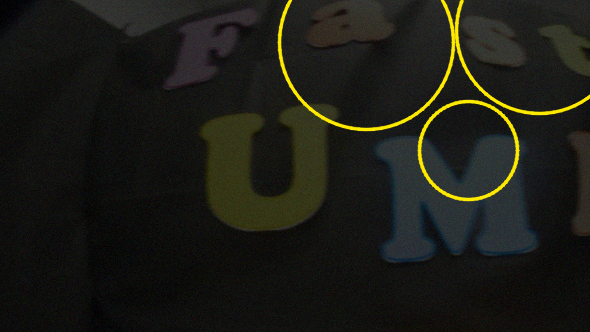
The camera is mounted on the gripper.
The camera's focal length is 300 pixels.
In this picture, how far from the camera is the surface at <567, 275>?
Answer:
0.516 m.
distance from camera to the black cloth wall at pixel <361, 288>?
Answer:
0.660 m.
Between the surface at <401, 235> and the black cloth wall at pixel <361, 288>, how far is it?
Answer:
0.184 m.
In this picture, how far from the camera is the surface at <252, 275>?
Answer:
0.729 m.
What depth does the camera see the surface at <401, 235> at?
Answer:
0.684 m.
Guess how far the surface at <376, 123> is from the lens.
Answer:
0.818 m.
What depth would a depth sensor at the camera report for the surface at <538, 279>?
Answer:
0.540 m.
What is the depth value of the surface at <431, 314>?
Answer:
0.589 m.
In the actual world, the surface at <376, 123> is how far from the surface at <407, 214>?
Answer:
0.307 m.
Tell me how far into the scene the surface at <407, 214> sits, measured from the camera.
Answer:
0.698 m.
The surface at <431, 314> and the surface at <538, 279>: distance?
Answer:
0.338 m.
